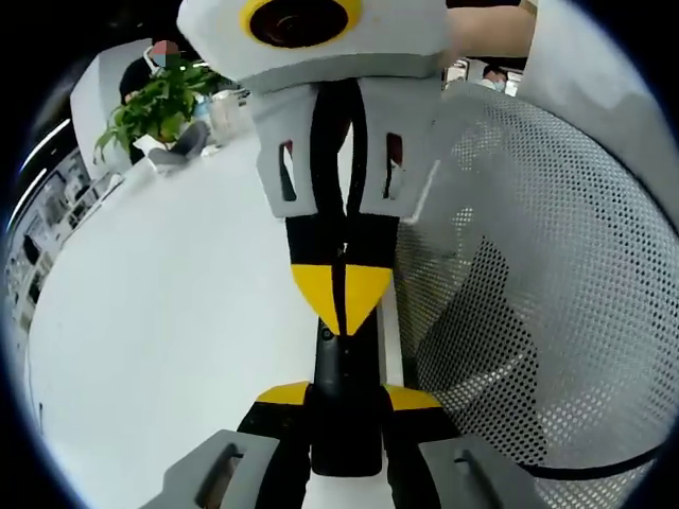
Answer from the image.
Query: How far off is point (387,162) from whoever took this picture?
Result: Approx. 7.8 cm
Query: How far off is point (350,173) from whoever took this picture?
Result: Approx. 28.8 cm
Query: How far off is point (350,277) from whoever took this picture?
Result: Approx. 9.9 cm
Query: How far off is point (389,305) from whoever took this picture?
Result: Approx. 16.1 cm
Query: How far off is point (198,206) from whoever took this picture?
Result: Approx. 25.5 cm
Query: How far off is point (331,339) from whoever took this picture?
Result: Approx. 12.4 cm
